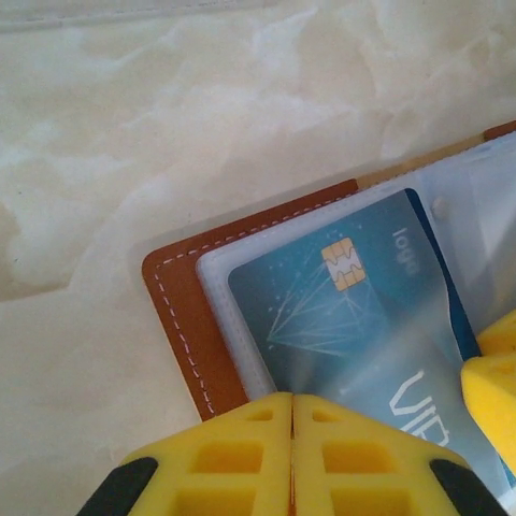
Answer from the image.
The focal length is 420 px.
Prompt: To point directly at the leather cover at x=169, y=269, which way does the arm need to shift in the wrist camera view, upward or downward?
Response: up

Prompt: Is the blue credit card within a radius of 2.6 inches around the gripper fingertips? Reply YES or NO.
Response: YES

Prompt: How far should the hand move laterally to line up with the leather cover at x=169, y=269, in inches? Roughly is fine. Count right as positive.
Response: -1

Prompt: Distance of the leather cover at x=169, y=269 from the lens, in inches? Roughly is fine.
Response: 4

